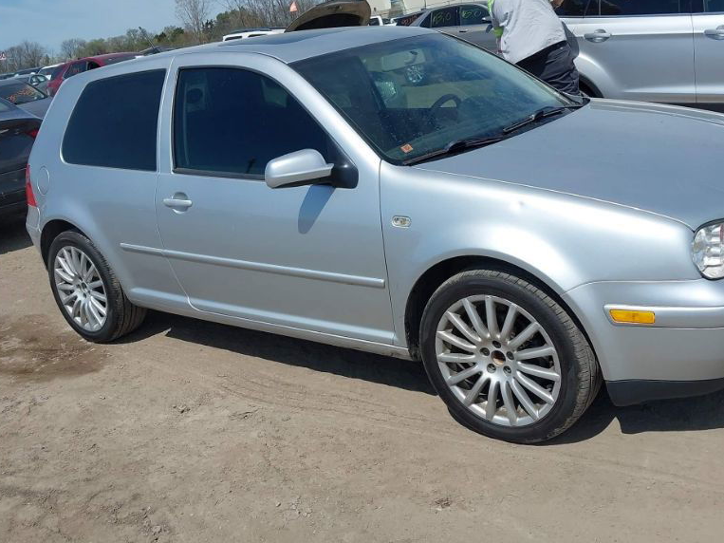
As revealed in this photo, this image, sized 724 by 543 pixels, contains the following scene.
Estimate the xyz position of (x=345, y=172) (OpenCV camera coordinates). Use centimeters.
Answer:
(-7, -43, 374)

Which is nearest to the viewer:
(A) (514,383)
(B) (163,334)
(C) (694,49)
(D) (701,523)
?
(D) (701,523)

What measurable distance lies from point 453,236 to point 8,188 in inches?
235

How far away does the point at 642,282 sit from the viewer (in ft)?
10.0

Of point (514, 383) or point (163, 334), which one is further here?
point (163, 334)

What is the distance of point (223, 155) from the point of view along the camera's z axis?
4.33 m

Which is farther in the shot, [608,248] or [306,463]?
[306,463]

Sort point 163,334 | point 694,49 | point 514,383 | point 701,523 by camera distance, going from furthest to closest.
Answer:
1. point 694,49
2. point 163,334
3. point 514,383
4. point 701,523

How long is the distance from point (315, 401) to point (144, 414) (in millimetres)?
895

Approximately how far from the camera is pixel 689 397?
3.43 m

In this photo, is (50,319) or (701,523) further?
(50,319)

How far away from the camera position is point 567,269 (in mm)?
3154

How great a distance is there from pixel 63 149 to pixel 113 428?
189 cm

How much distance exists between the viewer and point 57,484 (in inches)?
153

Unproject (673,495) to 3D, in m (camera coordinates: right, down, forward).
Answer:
(1.12, 0.80, 3.08)

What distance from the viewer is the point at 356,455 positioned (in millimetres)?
3725

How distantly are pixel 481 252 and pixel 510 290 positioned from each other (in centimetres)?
18

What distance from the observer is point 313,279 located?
3991 mm

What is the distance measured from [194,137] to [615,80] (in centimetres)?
430

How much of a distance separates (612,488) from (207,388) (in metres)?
2.28

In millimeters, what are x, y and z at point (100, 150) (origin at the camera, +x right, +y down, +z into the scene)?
(-1513, -701, 5035)

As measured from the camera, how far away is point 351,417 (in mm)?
4064

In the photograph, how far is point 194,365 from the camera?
4.99 m
